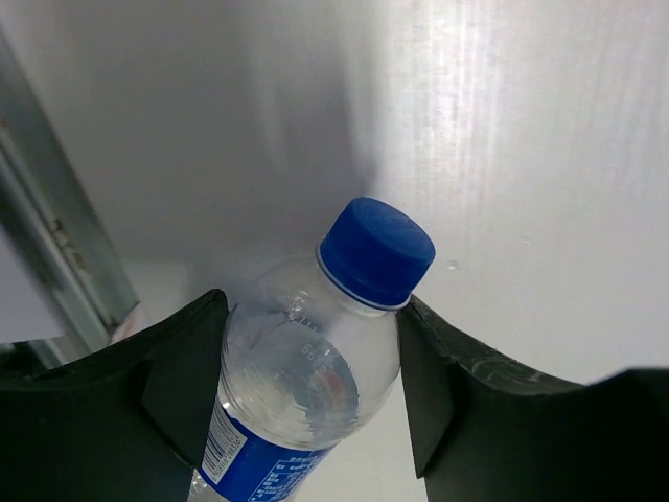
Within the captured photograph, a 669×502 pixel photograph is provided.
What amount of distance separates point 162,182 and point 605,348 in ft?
0.70

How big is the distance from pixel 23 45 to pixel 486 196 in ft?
0.52

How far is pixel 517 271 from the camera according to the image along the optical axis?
172mm

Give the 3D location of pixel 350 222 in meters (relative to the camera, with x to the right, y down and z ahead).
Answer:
(0.007, -0.009, 0.115)

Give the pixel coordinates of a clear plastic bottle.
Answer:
[303,387]

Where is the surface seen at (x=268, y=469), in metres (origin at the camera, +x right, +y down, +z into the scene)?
(-0.019, 0.068, 0.129)

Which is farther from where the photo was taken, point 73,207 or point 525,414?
point 73,207

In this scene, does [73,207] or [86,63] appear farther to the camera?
[73,207]

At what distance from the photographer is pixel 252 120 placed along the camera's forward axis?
0.14m

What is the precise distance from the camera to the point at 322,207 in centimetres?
15.3

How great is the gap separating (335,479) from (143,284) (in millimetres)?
172

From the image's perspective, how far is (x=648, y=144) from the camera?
5.66 inches

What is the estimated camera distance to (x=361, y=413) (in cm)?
12.6

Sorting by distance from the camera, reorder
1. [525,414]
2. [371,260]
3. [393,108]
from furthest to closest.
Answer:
1. [393,108]
2. [371,260]
3. [525,414]

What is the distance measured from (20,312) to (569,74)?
221 millimetres

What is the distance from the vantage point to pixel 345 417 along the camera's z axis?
0.12 m

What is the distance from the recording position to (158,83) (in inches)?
5.06

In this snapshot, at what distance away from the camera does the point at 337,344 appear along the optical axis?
0.392ft
